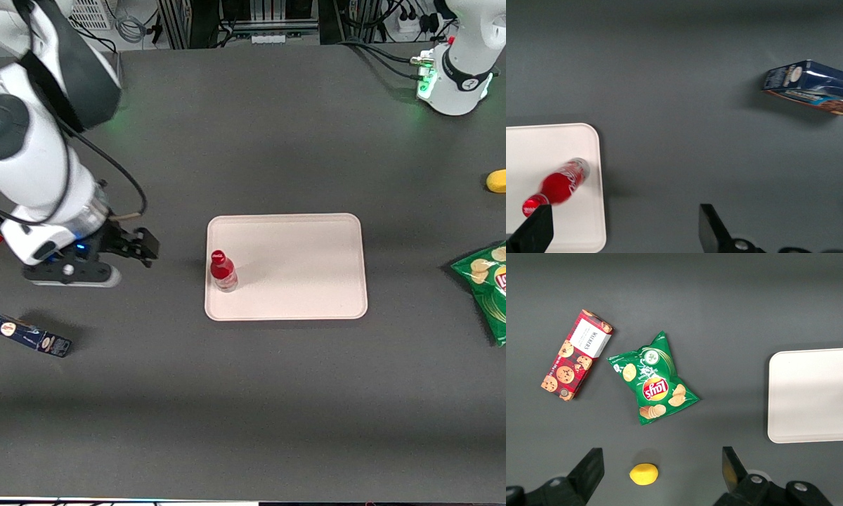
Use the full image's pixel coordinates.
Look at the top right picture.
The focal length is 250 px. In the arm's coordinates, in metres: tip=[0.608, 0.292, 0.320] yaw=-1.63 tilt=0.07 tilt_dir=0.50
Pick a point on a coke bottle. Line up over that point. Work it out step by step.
Coke bottle: at (562, 184)
Where the gripper would land: (641, 139)
Gap right in the image ~ -0.117 m
Gap up in the image ~ -0.052 m
Image right, in the arm's axes = (cos(yaw), sin(yaw)) = (cos(-1.63), sin(-1.63)) = (-0.059, -0.998)
Image up, in the arm's axes = (-sin(yaw), cos(yaw)) = (0.998, -0.059)
Move = gap right * image right + gap up * image up = -0.117 * (-0.059, -0.998) + (-0.052) * (0.998, -0.059) = (-0.045, 0.120) m
New position = tip + move = (0.608, 0.292) + (-0.045, 0.120) = (0.563, 0.412) m
Length of the move = sqrt((-0.045)**2 + 0.120**2) = 0.128 m
Lined up to begin with (within 0.02 m)? 0.128 >= 0.02, so no
